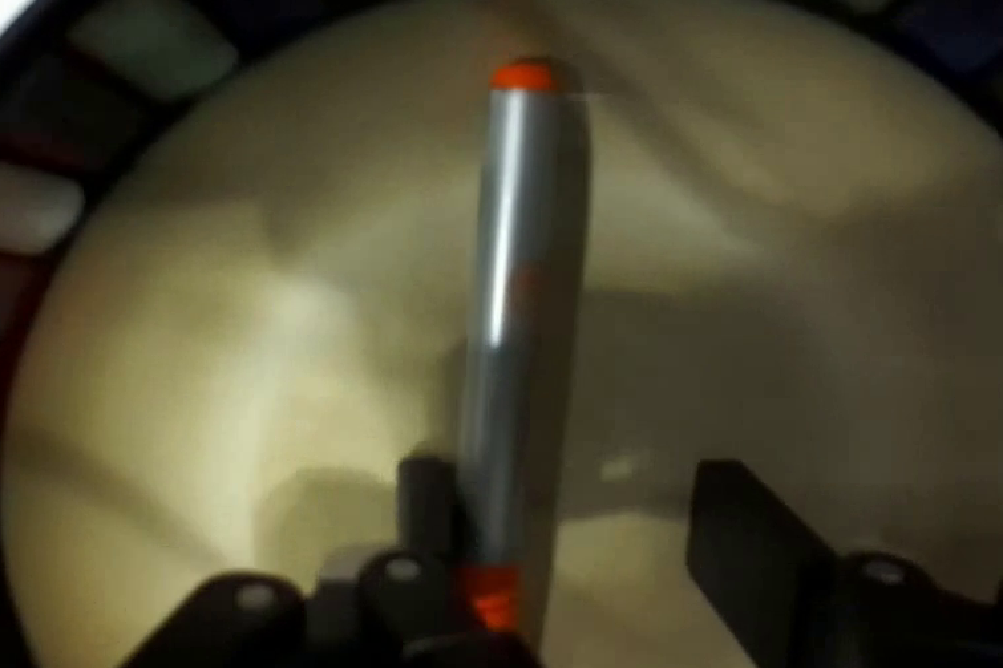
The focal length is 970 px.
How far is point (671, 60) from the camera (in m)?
0.144
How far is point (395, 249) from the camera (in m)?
0.160
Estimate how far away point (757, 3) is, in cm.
13.7
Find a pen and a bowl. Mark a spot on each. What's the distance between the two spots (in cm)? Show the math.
Pen: pixel (513, 223), depth ≈ 14.9 cm
Bowl: pixel (169, 343), depth ≈ 16.3 cm
Gap across the image ≈ 5.8 cm
Depth gap = 16.3 - 14.9 = 1.4 cm
Distance = √(gap across the image² + depth gap²) = √(5.8² + 1.4²) = 6.0 cm
